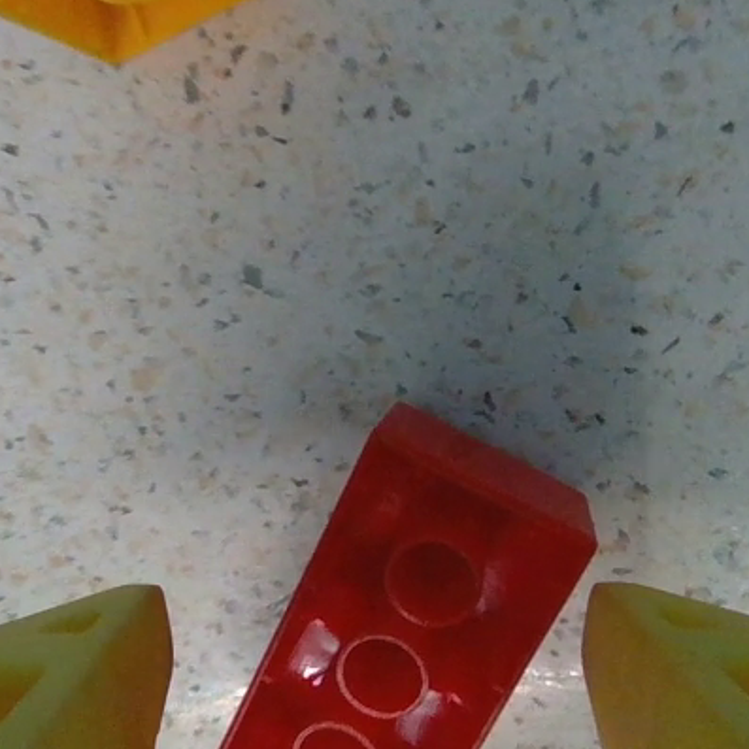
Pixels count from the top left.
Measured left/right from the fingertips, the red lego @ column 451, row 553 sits 10 millimeters right.
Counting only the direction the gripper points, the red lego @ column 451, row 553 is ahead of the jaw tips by 6 millimeters.
